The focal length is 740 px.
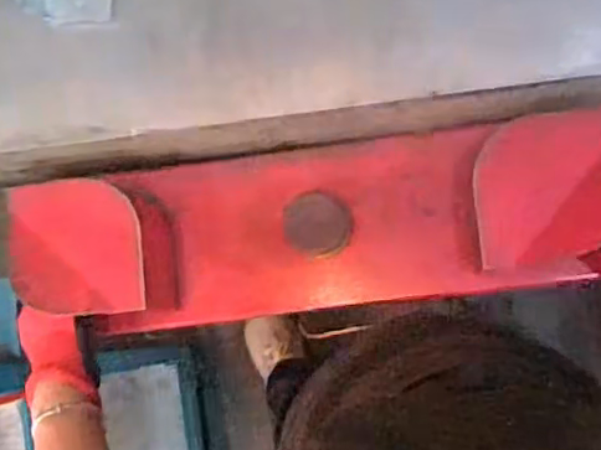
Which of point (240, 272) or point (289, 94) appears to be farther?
point (240, 272)

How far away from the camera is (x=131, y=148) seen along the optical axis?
0.66 metres

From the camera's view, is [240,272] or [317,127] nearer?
[317,127]

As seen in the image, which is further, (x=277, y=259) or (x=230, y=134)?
(x=277, y=259)

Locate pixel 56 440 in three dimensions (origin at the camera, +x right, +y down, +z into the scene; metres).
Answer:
(-0.179, 0.160, 0.550)

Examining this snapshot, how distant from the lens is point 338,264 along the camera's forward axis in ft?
2.31

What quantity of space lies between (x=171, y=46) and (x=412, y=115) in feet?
0.69

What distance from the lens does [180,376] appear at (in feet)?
4.53

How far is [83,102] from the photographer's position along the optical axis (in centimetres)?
66.5

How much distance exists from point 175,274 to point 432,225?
25.0 centimetres

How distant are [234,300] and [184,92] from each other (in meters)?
0.20

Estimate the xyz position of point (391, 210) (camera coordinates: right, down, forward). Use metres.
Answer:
(0.087, -0.013, 0.691)

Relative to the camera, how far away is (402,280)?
69.3cm

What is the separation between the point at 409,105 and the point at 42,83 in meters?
0.32

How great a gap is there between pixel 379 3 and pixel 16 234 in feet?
1.21

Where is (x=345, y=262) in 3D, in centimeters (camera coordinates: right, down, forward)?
(4.4, 3.6, 70.2)

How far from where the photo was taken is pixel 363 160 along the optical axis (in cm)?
69.3

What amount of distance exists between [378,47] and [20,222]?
342 millimetres

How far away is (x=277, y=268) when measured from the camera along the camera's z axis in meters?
0.71

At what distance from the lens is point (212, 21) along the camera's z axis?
630 mm

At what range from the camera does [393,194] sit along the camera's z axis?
689mm
